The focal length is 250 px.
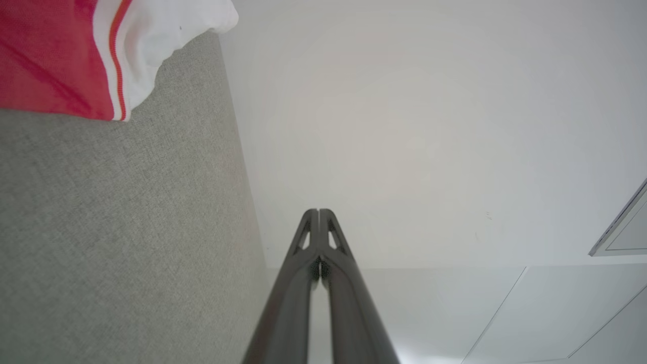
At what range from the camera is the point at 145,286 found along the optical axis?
18.2 cm

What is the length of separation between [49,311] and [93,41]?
147 mm

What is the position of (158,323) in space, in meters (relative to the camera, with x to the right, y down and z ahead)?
(-0.132, 0.120, 0.196)

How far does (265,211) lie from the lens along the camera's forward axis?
0.702 meters

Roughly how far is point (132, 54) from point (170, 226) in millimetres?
134

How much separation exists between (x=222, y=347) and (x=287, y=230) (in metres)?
0.431

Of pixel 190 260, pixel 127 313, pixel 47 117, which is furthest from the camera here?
pixel 190 260

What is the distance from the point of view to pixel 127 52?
0.506ft

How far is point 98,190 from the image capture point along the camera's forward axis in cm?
14.7

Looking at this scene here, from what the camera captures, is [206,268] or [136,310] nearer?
[136,310]

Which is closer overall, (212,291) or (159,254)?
(159,254)

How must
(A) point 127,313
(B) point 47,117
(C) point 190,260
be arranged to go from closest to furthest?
(B) point 47,117 → (A) point 127,313 → (C) point 190,260

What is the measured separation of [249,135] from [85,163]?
0.460 m

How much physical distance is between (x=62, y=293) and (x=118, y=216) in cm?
5.0

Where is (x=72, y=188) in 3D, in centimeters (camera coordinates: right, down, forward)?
(-13.7, 0.8, 13.2)

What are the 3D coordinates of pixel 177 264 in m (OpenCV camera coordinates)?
(-0.128, 0.080, 0.218)

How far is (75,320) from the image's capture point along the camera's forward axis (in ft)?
0.437

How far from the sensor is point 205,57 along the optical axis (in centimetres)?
28.3

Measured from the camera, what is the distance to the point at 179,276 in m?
0.222

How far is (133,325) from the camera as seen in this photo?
0.565 ft

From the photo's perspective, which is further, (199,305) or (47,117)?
(199,305)

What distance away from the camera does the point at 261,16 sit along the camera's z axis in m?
0.472

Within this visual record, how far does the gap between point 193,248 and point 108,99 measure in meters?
0.154
